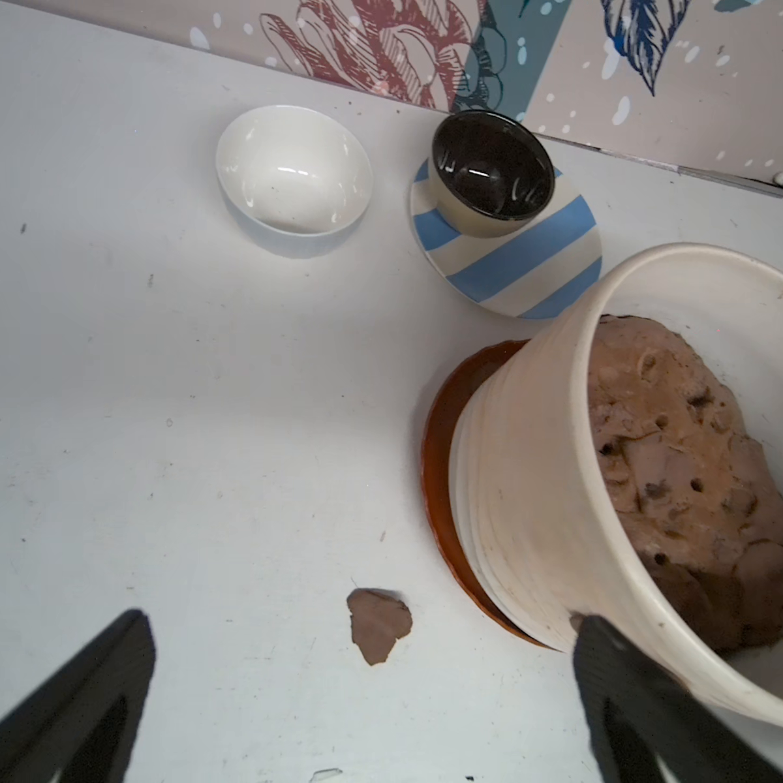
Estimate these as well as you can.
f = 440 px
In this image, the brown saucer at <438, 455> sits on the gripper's right.
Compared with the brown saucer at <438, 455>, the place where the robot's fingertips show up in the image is lower.
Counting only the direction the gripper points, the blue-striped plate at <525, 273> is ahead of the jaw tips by 358 mm.
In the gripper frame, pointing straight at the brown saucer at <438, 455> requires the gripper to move down.
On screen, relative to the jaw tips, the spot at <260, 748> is lower.
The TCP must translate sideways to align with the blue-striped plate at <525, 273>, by 152 mm right.
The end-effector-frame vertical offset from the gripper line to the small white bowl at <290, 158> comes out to 78 mm up.
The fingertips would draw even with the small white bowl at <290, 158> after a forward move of 348 mm.
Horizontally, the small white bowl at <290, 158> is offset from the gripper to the left.
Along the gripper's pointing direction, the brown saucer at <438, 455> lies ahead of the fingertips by 204 mm.
